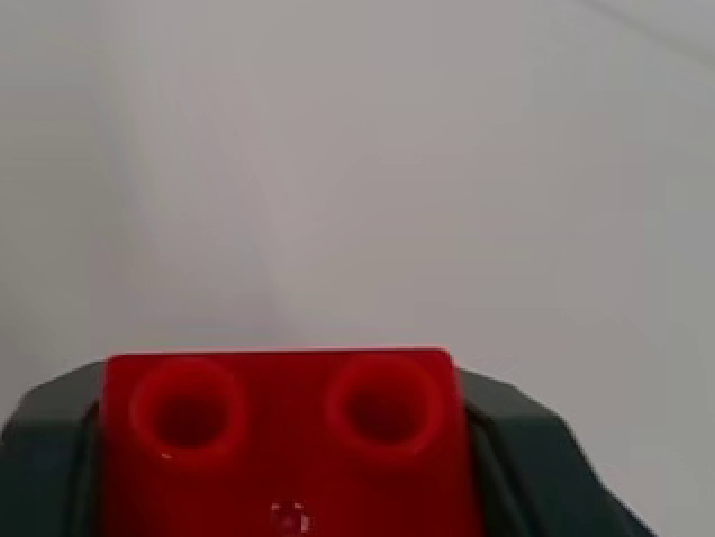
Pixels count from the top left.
From the camera, how far is pixel (102, 68)?
1) 393 mm 2) 199 mm
-> 2) 199 mm
How far from pixel (113, 151) is pixel (205, 248)?
1) 52 mm 2) 32 mm
-> 2) 32 mm
Check the photo: how much farther is pixel (205, 248) than pixel (336, 434)?
1) 100 mm 2) 66 mm
-> 1) 100 mm
Need depth of pixel (113, 151) from the camera.
1) 184 mm 2) 261 mm
-> 1) 184 mm
